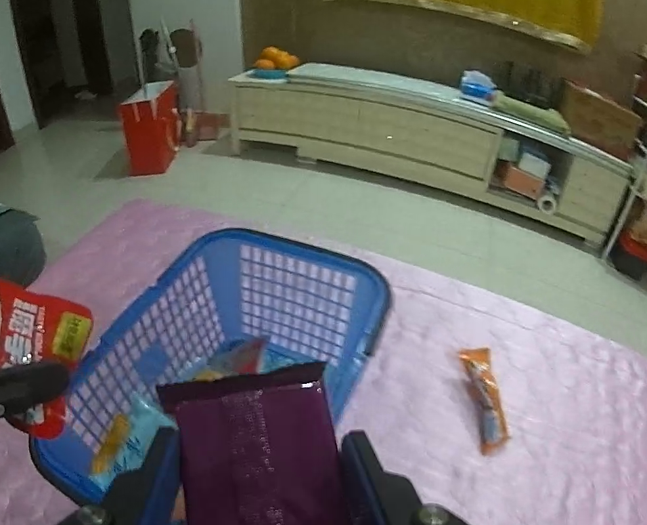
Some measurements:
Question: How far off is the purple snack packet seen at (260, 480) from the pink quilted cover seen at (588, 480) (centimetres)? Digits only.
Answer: 40

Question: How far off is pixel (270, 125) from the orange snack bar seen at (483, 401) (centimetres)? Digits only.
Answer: 155

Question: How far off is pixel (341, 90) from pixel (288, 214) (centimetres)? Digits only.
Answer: 56

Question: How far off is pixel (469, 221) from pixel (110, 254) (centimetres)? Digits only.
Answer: 132

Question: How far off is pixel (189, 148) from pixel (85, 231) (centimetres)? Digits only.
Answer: 75

